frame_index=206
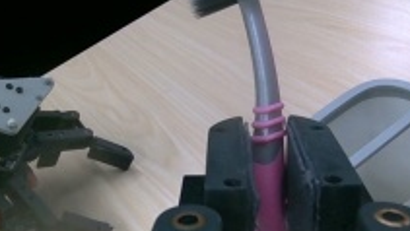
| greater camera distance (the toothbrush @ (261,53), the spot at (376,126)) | the spot at (376,126) |
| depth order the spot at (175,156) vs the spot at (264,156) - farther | the spot at (175,156) |
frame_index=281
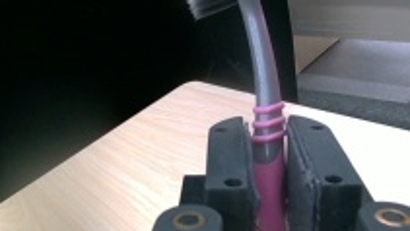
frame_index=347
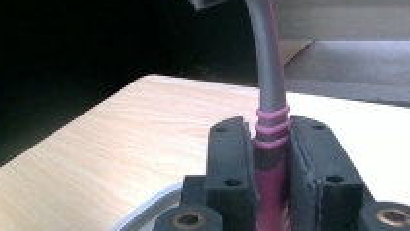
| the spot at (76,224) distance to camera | 0.437 metres |
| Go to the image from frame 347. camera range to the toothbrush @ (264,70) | 0.090 metres |
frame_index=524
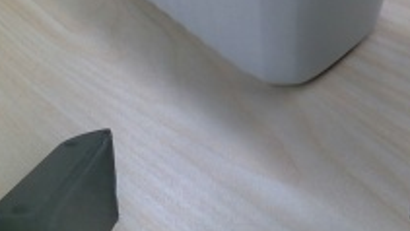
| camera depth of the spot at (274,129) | 0.160 metres |
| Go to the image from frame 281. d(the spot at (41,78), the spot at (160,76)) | 0.455 metres |
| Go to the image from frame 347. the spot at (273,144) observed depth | 0.094 metres |
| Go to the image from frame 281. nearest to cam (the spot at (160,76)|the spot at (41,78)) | the spot at (41,78) |
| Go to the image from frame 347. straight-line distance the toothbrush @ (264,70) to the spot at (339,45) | 2.280 metres |
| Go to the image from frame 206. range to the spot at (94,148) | 0.389 metres |
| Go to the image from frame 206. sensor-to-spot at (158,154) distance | 0.411 metres |
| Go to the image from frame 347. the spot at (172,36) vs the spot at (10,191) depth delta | 1.183 metres |
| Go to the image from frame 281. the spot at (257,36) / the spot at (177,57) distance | 1.606 metres |
